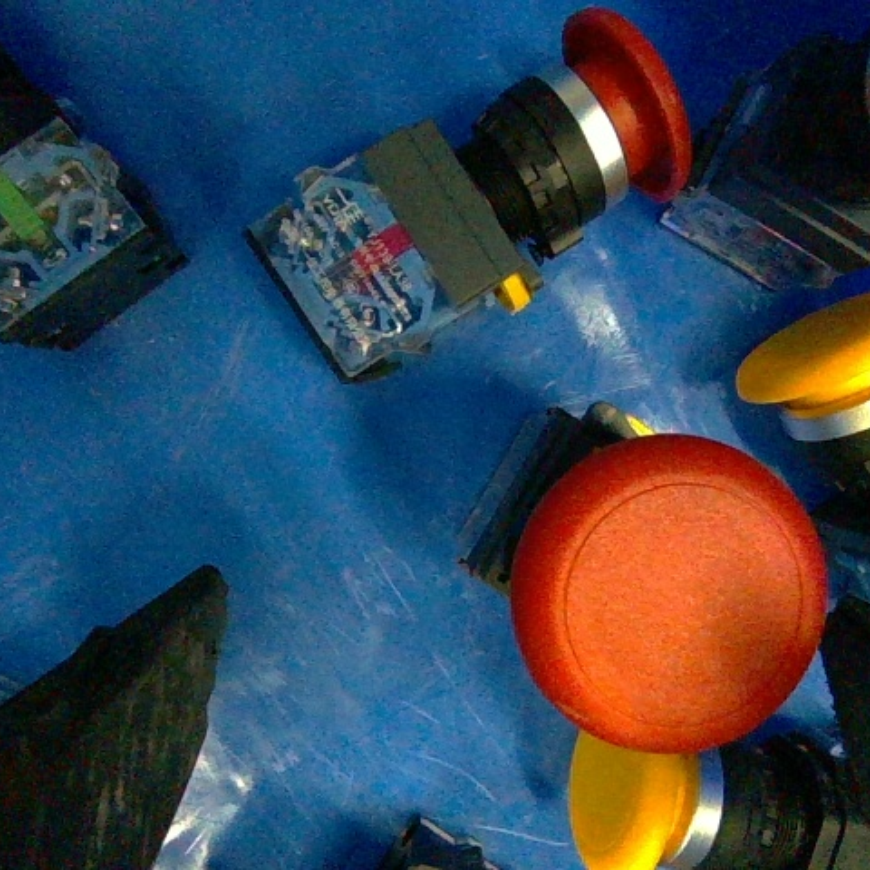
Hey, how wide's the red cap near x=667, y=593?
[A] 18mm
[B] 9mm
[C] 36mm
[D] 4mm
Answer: [C]
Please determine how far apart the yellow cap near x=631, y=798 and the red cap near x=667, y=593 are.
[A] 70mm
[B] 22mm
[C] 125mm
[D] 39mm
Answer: [A]
